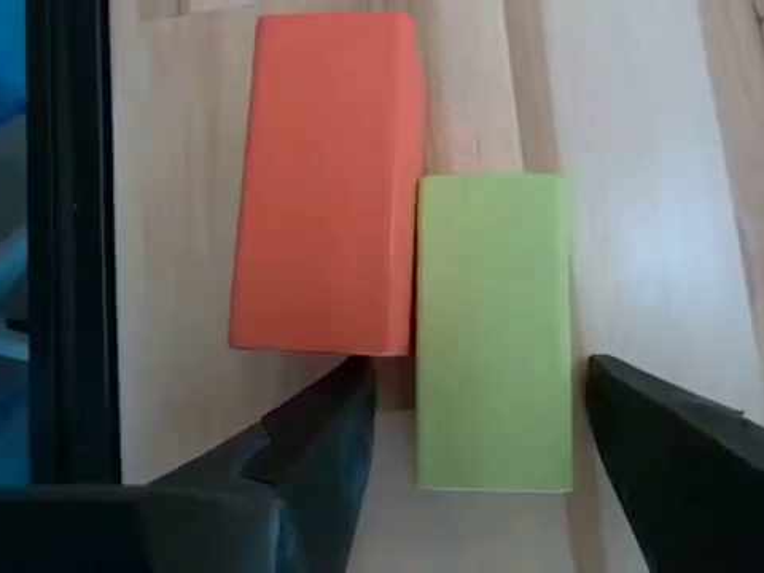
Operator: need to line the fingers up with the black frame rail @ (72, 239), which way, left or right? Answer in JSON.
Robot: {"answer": "left"}
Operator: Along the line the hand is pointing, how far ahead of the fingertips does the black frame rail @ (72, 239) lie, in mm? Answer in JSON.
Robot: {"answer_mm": 17}
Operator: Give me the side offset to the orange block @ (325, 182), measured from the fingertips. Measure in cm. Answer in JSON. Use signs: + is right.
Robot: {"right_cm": -2.8}
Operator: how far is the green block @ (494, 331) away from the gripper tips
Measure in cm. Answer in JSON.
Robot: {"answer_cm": 2.0}
